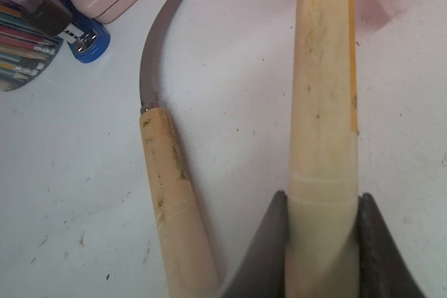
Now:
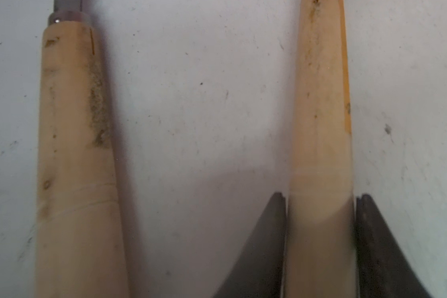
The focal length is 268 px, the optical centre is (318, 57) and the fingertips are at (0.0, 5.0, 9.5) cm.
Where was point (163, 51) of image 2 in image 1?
[210, 114]
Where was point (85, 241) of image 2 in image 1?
[186, 231]
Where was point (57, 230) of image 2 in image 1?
[170, 227]
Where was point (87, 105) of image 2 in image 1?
[172, 156]
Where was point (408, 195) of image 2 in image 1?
[375, 170]
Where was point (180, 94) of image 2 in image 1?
[225, 140]
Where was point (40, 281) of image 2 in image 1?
[166, 255]
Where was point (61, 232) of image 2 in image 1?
[173, 227]
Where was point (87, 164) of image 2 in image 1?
[179, 189]
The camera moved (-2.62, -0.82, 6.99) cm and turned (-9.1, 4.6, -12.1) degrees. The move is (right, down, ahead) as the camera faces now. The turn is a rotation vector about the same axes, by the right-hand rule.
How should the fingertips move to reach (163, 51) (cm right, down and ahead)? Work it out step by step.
Match in image 1: (210, 114)
Lens distortion: small
With the camera's turn undone = (210, 114) rotated by (9.1, -4.6, 12.1) degrees = (181, 46)
Shift in x = 181 - 163 = 18 px
Pixels from centre = 181 - 318 = -137 px
Depth = (focal length · move right - pixels from centre · move ahead) / shift = (268 · (-2.62) - (-137) · 6.99) / 18 = (-702.16 - (-957.63)) / 18 = 255.47 / 18 = 14.2 cm
Right of the camera = (x - centre x) · depth / focal length = (163 - 318) · 14.2 / 268 = -8.2 cm
Down from the camera = (y - centre y) · depth / focal length = (51 - 57) · 14.2 / 268 = -0.3 cm
Offset = (right, down, depth) - fingertips = (-8.2, -0.3, 14.2) - (0.0, 5.0, 9.5) = (-8.2, -5.3, 4.7) cm
Between the fingers? no
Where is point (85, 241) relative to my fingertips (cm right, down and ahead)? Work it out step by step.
Match in image 1: (186, 231)
Lens distortion: small
With the camera's turn undone = (186, 231) rotated by (9.1, -4.6, 12.1) degrees = (141, 151)
Shift in y = 151 - 241 = -90 px
Pixels from centre = 151 - 57 = 94 px
Depth = (focal length · move down - pixels from centre · move ahead) / shift = (268 · (-0.82) - 94 · 6.99) / (-90) = (-219.76 - 657.06) / (-90) = -876.82 / (-90) = 9.7 cm
Right of the camera ≈ -8.5 cm
Down from the camera ≈ 6.3 cm
Offset = (right, down, depth) - fingertips = (-8.5, 6.3, 9.7) - (0.0, 5.0, 9.5) = (-8.5, 1.3, 0.2) cm
Between the fingers? no
